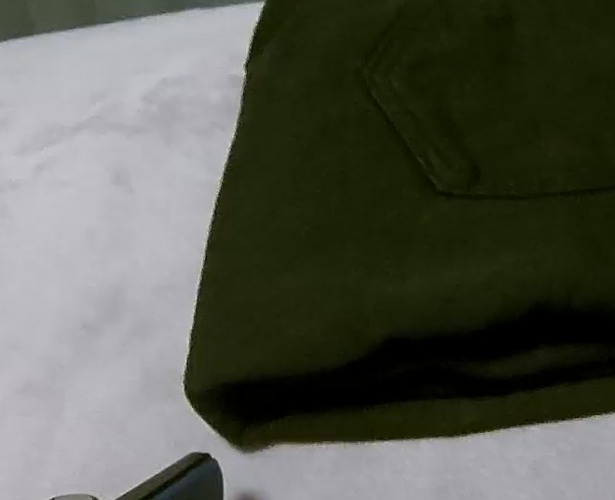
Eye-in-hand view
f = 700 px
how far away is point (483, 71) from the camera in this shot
Approx. 23.1 centimetres.
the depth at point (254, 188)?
Approx. 20.3 centimetres.
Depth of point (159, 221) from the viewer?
Approx. 25.2 centimetres.
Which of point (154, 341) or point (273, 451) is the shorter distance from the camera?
Point (273, 451).
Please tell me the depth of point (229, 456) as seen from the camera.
Approx. 17.7 centimetres.
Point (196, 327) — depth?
Approx. 16.8 centimetres.
